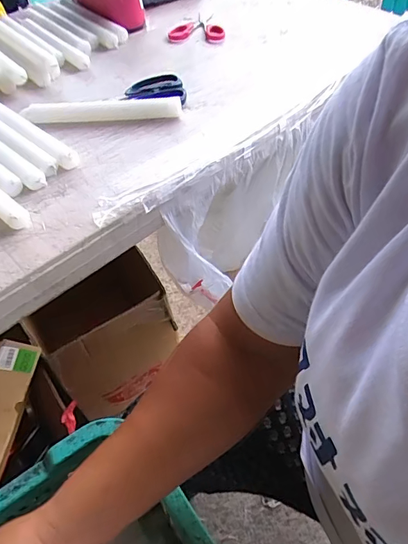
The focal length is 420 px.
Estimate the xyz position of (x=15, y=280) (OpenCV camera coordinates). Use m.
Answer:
(-0.172, 0.008, 0.387)

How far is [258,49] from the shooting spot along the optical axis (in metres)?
0.648

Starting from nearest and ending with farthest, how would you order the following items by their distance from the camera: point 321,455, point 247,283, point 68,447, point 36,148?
point 321,455
point 247,283
point 68,447
point 36,148

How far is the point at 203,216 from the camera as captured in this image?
51.3 cm

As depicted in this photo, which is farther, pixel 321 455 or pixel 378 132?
pixel 321 455

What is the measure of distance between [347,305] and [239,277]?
0.127 m

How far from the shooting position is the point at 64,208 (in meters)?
0.439

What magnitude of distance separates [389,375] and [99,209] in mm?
337

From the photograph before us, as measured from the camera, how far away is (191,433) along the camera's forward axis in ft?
1.050

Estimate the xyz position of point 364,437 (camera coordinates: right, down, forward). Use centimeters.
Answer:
(7.0, 7.2, 18.3)

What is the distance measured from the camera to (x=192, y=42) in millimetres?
668

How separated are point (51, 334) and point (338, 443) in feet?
2.209

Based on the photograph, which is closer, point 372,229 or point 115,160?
point 372,229

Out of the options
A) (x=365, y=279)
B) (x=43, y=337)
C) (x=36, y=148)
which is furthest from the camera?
(x=43, y=337)

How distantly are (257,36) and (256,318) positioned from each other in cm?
54.3

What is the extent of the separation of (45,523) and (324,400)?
24.4 cm

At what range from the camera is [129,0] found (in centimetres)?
70.1

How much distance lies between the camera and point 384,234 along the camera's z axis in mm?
197

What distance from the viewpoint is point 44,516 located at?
32.2 cm

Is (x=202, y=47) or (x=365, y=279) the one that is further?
(x=202, y=47)

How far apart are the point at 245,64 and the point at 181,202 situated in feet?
0.927

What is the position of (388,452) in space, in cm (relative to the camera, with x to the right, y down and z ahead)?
(7.4, 7.3, 16.9)

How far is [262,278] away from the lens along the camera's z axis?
29.7 cm
